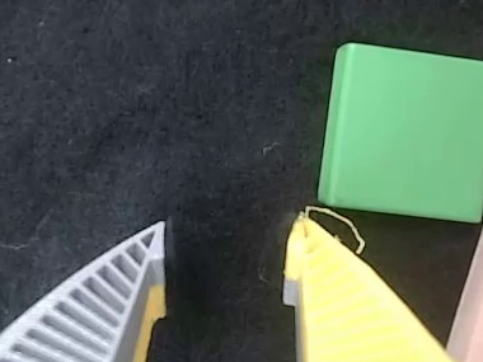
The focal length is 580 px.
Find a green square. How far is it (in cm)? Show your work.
Position in the image: (411, 132)
Edges: (399, 213), (420, 52)
Span in pixels = sqrt((420 - 399)^2 + (213 - 52)^2) = 162 px
Actual span: about 3.4 cm
Distance from the camera = focal length * actual span / span in pixels = 580 * 3.4 / 162 = 12.2 cm
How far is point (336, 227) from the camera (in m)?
0.130
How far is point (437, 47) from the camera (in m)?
0.130
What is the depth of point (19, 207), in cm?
12.7
